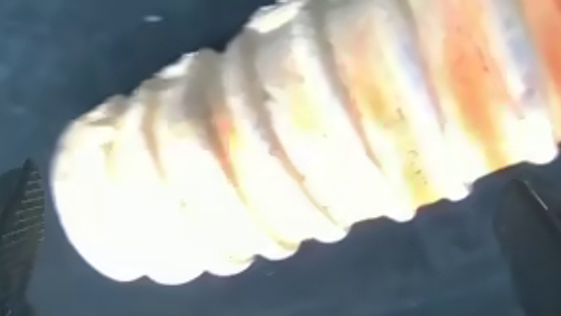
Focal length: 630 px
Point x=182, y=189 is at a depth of fifteen centimetres.
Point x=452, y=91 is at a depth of fourteen centimetres.
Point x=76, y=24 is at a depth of sixteen centimetres.
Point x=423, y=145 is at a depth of fourteen centimetres.
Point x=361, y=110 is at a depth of fourteen centimetres.
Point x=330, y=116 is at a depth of fourteen centimetres.
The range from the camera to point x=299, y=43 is fourteen centimetres.
